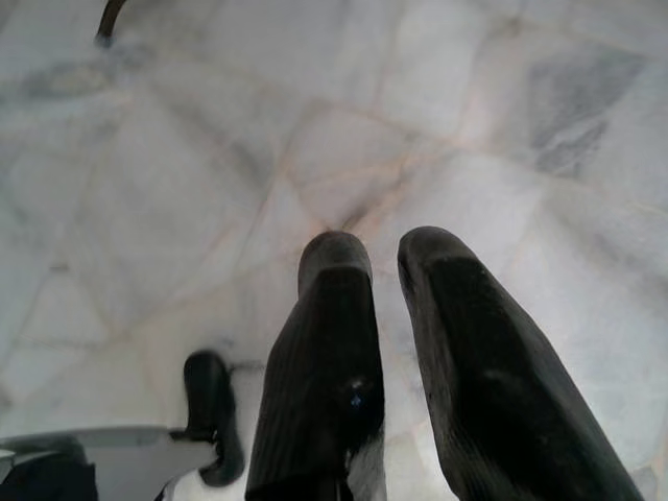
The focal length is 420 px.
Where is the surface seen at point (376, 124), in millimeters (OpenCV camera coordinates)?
(77, -203, 712)

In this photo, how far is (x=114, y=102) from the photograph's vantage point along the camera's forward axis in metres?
0.808

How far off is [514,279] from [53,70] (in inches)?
37.48

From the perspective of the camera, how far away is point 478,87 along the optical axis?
0.712 meters

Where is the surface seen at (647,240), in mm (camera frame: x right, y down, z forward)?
(491, -5, 641)

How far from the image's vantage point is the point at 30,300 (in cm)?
71.5

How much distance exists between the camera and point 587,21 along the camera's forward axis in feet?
2.453

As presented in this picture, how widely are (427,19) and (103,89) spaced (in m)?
0.631

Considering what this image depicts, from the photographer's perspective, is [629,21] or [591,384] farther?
[629,21]

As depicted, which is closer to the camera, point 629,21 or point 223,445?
point 223,445

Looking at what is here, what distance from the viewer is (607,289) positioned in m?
0.635

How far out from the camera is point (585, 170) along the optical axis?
0.667 m

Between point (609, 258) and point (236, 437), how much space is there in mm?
638

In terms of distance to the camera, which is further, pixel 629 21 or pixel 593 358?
pixel 629 21

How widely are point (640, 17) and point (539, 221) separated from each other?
1.467 feet

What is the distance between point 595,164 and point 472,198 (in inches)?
8.10

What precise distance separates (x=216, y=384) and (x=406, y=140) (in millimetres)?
496

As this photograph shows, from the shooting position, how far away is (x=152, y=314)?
0.687 metres

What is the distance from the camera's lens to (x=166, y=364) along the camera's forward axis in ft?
2.202

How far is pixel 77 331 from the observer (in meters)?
0.695

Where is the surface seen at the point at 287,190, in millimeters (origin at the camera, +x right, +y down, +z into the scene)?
(-73, -90, 705)
